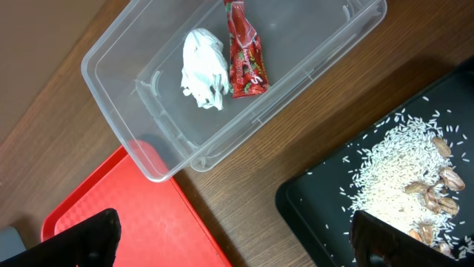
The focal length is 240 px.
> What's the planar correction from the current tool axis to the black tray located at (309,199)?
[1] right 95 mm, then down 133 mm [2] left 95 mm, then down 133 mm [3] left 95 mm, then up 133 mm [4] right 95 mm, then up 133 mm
[1] right 95 mm, then down 133 mm
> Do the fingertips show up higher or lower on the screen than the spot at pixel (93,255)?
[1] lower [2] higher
[2] higher
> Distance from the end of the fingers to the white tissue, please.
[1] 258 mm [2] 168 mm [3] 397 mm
[1] 258 mm
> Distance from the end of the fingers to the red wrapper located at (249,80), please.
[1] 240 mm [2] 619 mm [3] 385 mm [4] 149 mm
[1] 240 mm
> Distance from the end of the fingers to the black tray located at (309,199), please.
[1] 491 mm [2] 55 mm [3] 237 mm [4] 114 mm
[3] 237 mm
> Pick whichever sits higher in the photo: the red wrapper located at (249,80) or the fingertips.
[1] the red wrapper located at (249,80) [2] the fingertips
[1] the red wrapper located at (249,80)
